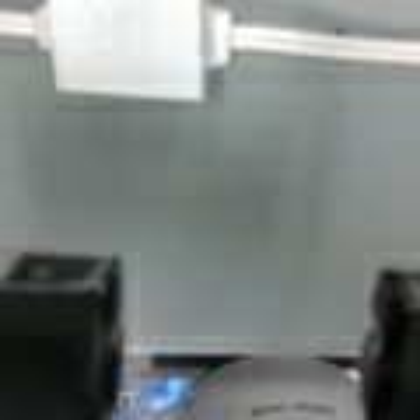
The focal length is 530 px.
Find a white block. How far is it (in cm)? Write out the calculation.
Location: (145, 47)
Edges: (54, 50), (201, 50)
Size in pixels = 201 - 54 = 147 px
True size: about 4.0 cm
Distance = focal length * true size / size in pixels = 530 * 4.0 / 147 = 14.4 cm
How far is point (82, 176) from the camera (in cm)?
18.7
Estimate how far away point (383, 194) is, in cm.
19.9
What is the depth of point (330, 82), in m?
0.177
